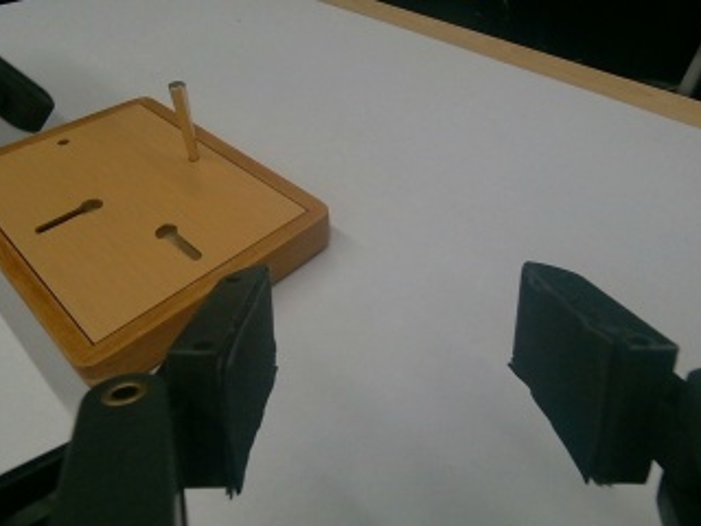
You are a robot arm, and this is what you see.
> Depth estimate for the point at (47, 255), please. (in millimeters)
Its depth is about 203 mm.
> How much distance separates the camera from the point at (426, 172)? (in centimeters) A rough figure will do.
Around 29 cm.
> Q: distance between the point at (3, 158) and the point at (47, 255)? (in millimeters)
My estimate is 88 mm.
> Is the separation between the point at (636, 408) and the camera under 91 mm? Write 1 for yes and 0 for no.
1
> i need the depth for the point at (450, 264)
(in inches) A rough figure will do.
I'd estimate 9 in.
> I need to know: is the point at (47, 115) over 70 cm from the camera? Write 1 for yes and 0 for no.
0
